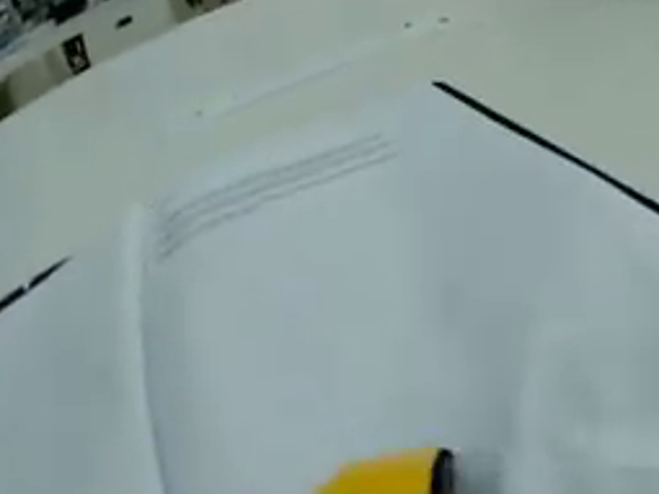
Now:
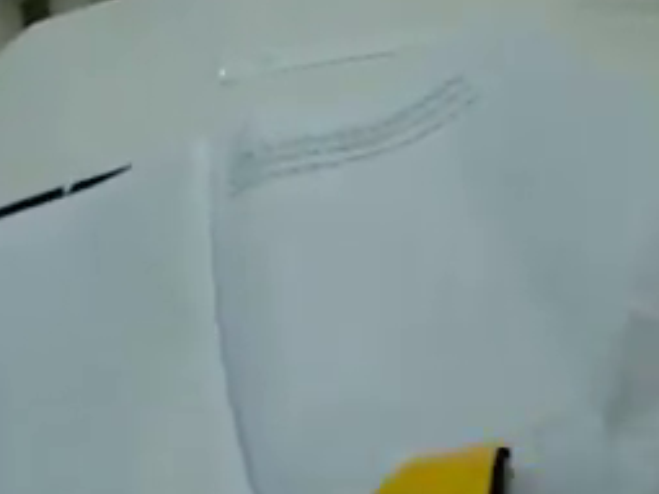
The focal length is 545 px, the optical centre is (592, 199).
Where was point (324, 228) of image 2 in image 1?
[245, 274]
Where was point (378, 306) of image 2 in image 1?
[294, 345]
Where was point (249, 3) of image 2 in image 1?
[187, 58]
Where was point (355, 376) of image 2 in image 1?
[275, 422]
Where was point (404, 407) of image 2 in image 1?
[320, 447]
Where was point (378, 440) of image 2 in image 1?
[298, 486]
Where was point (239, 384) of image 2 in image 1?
[177, 446]
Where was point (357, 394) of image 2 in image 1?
[278, 440]
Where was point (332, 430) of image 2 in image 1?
[257, 481]
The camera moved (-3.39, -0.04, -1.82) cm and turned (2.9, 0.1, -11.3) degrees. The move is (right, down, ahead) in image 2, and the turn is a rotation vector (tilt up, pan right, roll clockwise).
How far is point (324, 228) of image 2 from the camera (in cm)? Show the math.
In image 1: (245, 274)
Lens distortion: too large to triangulate
Depth by eye ≈ 19.9 cm
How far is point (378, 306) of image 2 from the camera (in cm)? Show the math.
In image 1: (294, 345)
Lens distortion: too large to triangulate
Depth by eye ≈ 16.9 cm
